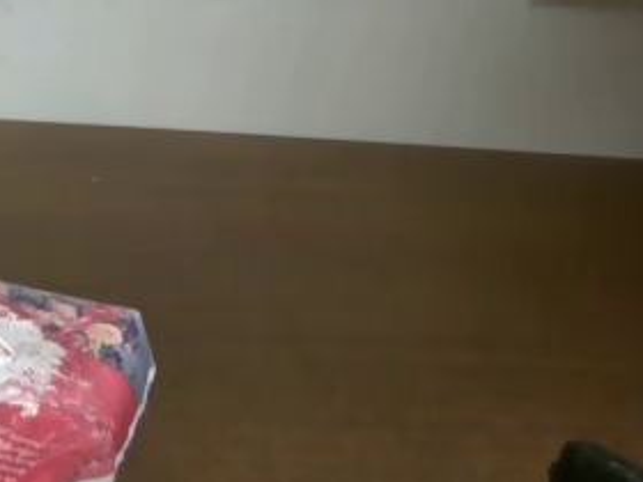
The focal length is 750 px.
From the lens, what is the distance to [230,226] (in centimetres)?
50.1

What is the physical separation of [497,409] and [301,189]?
23.4 centimetres

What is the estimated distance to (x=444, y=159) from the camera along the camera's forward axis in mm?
667

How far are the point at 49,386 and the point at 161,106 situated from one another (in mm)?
390

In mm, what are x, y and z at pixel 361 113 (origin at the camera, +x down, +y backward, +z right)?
(-109, -653, 31)

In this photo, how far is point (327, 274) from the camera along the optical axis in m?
0.473

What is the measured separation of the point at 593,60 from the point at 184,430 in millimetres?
503

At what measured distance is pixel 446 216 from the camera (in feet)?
1.875

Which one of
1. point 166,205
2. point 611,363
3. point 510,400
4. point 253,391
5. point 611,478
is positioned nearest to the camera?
point 611,478

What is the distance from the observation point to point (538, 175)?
67.2cm

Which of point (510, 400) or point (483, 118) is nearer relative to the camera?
point (510, 400)

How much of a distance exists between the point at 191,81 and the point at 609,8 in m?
0.342

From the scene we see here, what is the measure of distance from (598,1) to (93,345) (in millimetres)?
529

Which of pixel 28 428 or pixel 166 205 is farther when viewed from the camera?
pixel 166 205

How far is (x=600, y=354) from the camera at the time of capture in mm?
457

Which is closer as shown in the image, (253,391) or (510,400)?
(253,391)

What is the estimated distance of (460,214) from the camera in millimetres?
579

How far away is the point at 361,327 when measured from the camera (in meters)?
0.432

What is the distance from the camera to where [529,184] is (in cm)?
64.9

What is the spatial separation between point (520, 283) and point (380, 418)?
178 mm

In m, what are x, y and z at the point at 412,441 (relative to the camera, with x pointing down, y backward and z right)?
(0.092, -0.363, 0.039)

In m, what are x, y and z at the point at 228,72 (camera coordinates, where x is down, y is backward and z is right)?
(-0.138, -0.605, -0.077)

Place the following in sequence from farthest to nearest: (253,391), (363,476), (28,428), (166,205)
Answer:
(166,205)
(253,391)
(363,476)
(28,428)
